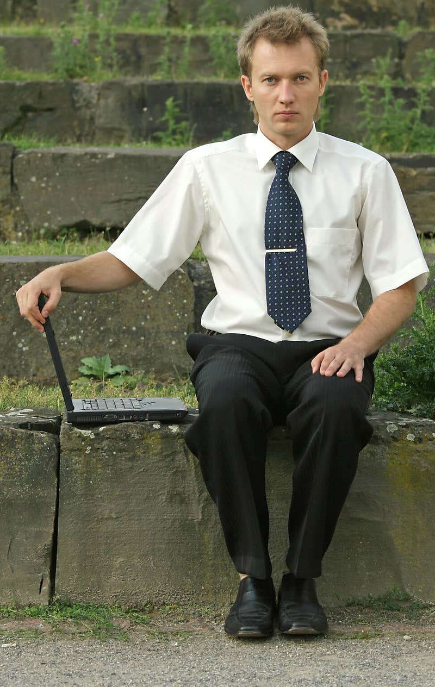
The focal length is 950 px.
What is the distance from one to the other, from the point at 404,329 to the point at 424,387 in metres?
0.92

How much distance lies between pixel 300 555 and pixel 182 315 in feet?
5.32

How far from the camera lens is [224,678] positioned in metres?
2.44

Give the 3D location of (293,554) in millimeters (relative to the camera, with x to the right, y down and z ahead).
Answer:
(217, 599, 2706)

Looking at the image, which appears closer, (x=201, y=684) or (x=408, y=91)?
(x=201, y=684)

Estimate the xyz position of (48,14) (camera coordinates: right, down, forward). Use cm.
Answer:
(-130, -253, 736)

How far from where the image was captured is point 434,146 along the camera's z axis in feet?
18.7

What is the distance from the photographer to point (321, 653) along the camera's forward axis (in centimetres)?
263

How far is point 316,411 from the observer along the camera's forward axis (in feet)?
8.47

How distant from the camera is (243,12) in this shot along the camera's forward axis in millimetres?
7430

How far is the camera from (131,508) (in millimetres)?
2962

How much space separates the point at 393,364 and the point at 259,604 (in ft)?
3.27

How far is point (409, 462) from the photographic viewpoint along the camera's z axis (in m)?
3.00

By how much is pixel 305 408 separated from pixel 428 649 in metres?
0.79

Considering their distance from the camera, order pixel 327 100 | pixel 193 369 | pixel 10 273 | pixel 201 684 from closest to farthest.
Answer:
pixel 201 684
pixel 193 369
pixel 10 273
pixel 327 100

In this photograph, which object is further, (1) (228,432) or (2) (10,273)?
(2) (10,273)

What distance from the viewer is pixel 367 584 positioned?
3.04m

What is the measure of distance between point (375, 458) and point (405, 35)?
15.7 ft

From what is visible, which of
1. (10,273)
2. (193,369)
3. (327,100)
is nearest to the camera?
(193,369)

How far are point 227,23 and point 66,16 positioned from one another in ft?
4.05

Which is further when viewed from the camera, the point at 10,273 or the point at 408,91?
the point at 408,91

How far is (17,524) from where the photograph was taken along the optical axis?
294 cm

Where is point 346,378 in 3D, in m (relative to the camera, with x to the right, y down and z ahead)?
(0.36, 0.10, 2.65)
